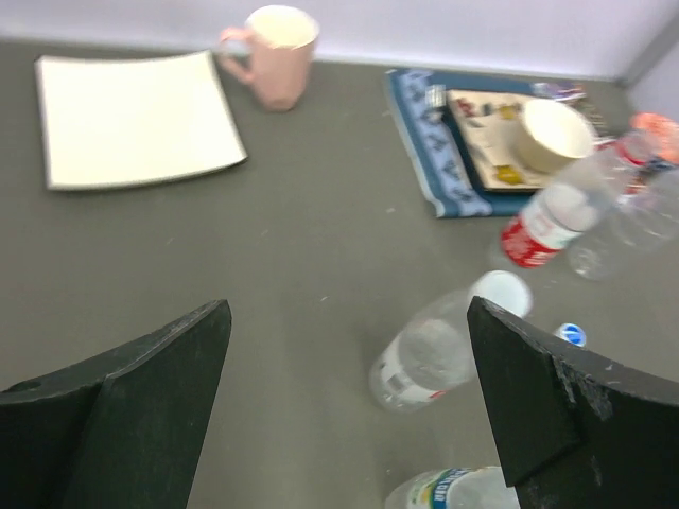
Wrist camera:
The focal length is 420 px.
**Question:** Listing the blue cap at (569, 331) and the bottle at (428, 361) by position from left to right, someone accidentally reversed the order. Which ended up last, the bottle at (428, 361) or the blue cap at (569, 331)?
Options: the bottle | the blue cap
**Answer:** the bottle

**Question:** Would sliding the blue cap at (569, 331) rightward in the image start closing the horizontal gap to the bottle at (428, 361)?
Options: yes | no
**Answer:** no

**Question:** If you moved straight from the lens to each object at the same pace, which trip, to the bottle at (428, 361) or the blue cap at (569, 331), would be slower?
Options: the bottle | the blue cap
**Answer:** the blue cap

